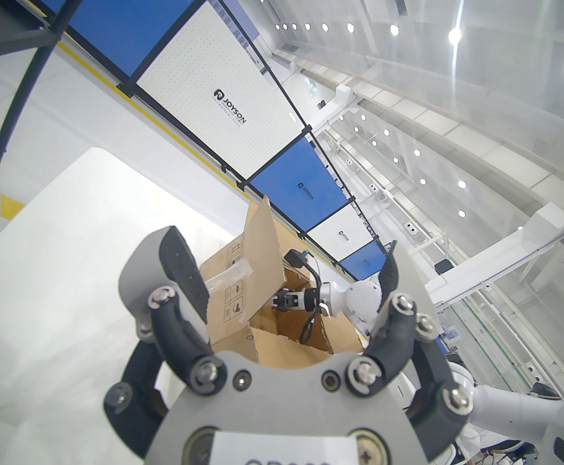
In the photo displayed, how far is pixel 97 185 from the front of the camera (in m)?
0.436

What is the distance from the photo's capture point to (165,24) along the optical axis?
1.538m

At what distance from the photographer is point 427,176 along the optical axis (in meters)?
8.727

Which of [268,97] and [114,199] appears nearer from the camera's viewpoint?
[114,199]

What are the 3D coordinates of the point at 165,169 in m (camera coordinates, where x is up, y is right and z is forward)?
(0.491, -0.956, 1.612)

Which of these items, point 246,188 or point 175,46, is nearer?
point 175,46

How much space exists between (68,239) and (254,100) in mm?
2265

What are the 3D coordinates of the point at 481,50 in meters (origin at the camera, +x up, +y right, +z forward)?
(5.446, 5.781, 5.486)

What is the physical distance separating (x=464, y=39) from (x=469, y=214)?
5878 millimetres

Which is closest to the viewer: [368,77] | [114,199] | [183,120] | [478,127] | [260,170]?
[114,199]

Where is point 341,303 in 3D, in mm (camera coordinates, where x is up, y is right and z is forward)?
(-149, 112, 441)

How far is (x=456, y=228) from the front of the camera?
794.8 centimetres

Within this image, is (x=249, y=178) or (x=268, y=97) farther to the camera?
(x=249, y=178)

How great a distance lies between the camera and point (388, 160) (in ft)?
32.039

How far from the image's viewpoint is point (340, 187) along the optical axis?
322.2 cm

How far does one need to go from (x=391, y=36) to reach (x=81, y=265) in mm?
11347

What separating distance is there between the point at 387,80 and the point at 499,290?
9.359m

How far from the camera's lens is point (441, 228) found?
26.678ft

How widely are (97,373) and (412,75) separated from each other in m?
11.076

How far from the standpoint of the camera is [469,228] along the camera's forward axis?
7.739m

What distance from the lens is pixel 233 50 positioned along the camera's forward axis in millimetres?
1807

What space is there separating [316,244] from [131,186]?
3.629 metres

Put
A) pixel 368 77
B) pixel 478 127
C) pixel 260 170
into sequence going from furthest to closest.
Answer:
pixel 368 77 → pixel 478 127 → pixel 260 170
